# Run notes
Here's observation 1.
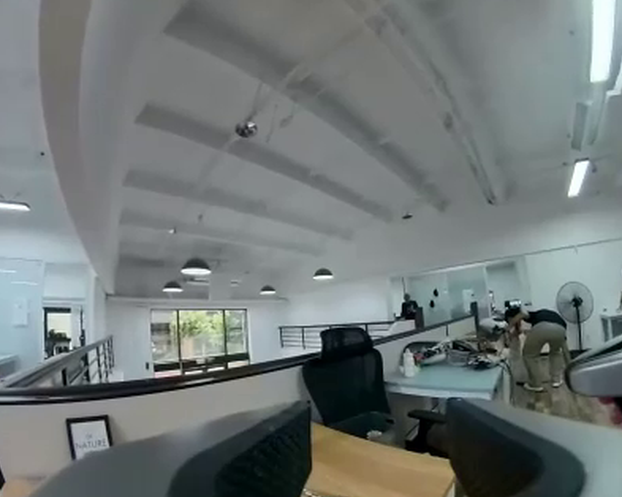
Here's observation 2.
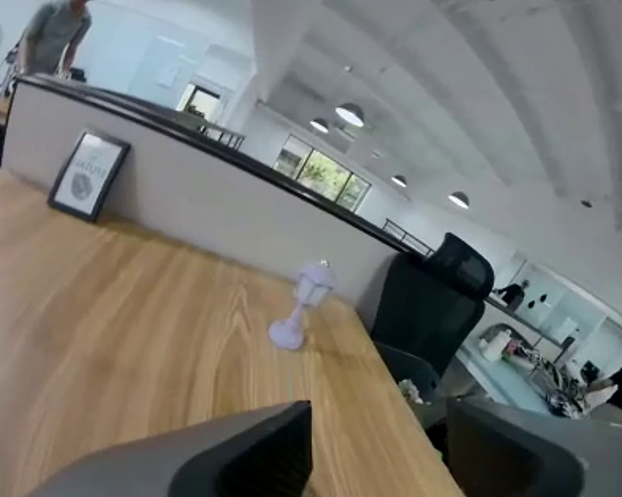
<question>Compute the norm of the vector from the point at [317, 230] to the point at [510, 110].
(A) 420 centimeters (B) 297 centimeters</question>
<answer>A</answer>
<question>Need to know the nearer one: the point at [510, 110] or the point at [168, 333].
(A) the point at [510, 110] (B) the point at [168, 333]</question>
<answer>B</answer>
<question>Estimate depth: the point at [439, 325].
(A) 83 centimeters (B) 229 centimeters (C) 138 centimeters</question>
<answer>A</answer>
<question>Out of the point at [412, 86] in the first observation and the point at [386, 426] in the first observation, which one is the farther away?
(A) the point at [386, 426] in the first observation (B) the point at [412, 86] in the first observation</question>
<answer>B</answer>
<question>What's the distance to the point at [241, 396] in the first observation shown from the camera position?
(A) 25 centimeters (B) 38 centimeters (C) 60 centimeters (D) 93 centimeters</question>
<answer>D</answer>
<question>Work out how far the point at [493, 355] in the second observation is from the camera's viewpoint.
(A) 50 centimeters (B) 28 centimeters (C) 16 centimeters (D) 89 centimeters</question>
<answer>D</answer>
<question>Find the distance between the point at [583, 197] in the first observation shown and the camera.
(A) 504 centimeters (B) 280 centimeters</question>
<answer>B</answer>
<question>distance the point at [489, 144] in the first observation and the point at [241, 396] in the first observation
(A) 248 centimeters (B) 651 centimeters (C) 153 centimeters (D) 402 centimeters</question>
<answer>D</answer>
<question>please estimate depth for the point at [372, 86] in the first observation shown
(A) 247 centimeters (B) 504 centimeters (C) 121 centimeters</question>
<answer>A</answer>
